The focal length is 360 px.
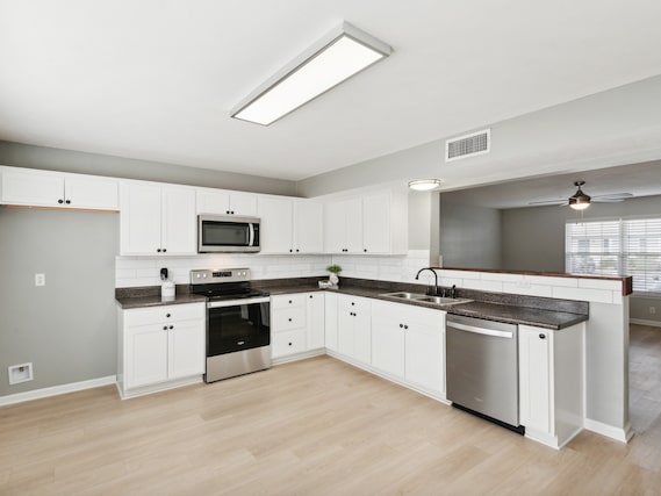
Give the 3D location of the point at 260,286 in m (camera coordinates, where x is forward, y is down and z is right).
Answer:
(4.75, 0.51, -0.93)

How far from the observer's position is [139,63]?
1.94m

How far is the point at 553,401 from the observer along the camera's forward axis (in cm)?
257

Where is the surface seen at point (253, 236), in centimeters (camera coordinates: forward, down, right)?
(431, -14, -93)

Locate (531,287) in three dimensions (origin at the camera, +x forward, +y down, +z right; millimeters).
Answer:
(3259, 351, 1776)

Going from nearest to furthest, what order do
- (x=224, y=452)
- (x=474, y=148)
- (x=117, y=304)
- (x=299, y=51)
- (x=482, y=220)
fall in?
(x=299, y=51)
(x=224, y=452)
(x=474, y=148)
(x=117, y=304)
(x=482, y=220)

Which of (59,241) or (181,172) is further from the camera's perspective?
(181,172)

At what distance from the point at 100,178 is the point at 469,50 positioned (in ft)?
10.8

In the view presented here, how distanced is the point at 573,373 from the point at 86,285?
4419 millimetres

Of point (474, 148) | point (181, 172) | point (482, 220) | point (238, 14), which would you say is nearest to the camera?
point (238, 14)

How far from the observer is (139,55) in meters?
1.86

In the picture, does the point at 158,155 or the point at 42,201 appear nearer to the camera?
the point at 42,201

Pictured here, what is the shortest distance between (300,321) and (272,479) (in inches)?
90.2

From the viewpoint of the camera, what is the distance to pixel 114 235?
3.69m

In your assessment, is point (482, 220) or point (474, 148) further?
point (482, 220)

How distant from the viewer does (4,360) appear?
3167 millimetres

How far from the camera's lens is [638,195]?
6678mm

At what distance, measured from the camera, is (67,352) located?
347 centimetres

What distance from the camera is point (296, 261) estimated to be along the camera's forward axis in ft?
16.8

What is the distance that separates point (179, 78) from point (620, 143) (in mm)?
2811

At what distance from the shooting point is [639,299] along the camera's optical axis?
22.9ft

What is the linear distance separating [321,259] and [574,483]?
3751 mm

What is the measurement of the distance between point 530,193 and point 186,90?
594 cm
